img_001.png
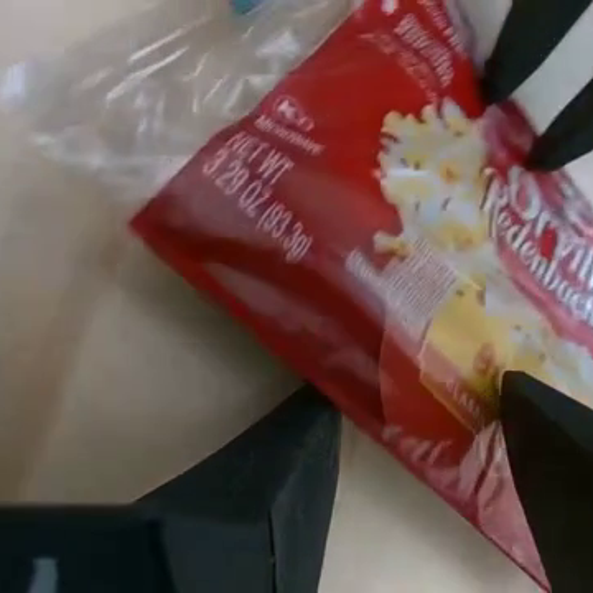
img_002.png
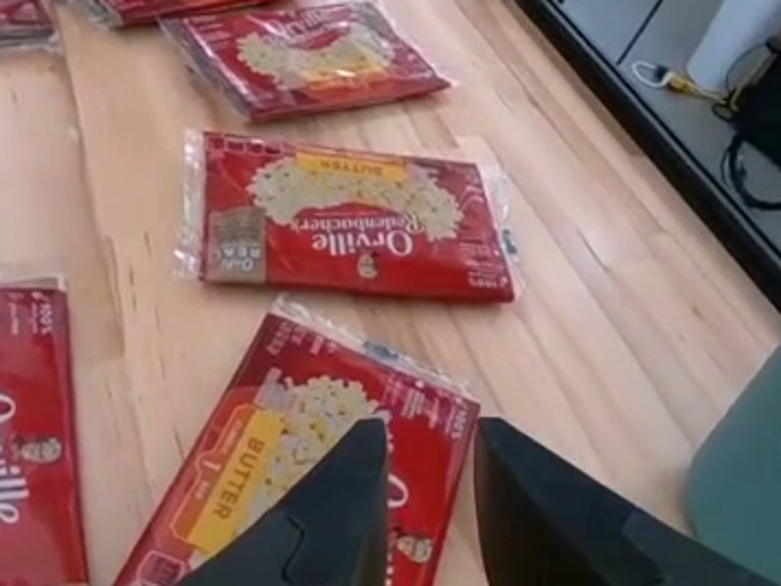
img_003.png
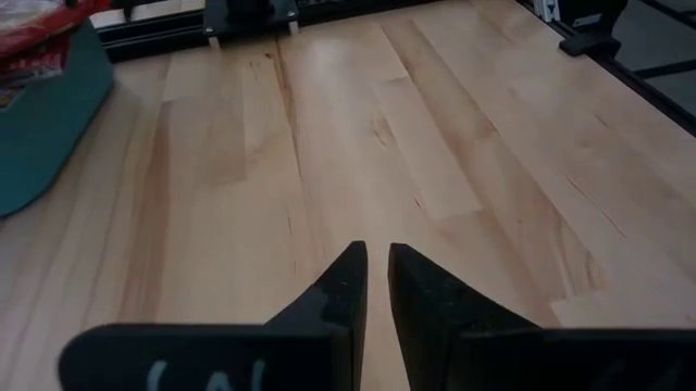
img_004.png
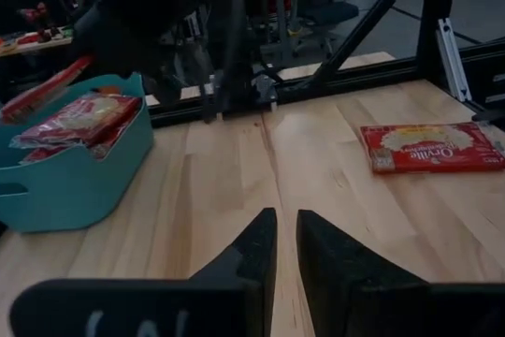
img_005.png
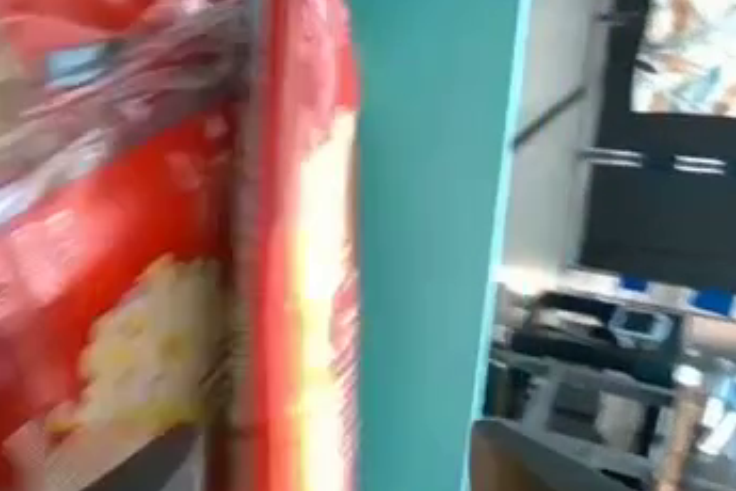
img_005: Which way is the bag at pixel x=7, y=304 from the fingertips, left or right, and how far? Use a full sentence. Relative to the jaws, the side-to-side position of the bag at pixel x=7, y=304 is 5.3 centimeters left.
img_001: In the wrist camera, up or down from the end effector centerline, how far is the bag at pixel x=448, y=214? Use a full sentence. Relative to where the jaws point in the wrist view, the bag at pixel x=448, y=214 is 3.4 centimeters up.
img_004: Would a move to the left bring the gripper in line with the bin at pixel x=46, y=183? Yes.
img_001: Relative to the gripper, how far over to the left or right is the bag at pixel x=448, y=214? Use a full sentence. The left/right displacement of the bag at pixel x=448, y=214 relative to the tool tip is 0.4 centimeters right.
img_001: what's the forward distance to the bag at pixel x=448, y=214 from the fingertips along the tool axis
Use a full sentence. The bag at pixel x=448, y=214 lies ahead of the gripper tips, along the gripper axis, by 0.8 centimeters.
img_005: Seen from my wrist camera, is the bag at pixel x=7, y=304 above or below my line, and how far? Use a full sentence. The up/down move of the end effector in its own frame that lines it up with the bag at pixel x=7, y=304 is 2.1 centimeters up.
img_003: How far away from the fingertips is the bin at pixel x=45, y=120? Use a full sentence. The distance separating the bin at pixel x=45, y=120 from the fingertips is 35.9 centimeters.
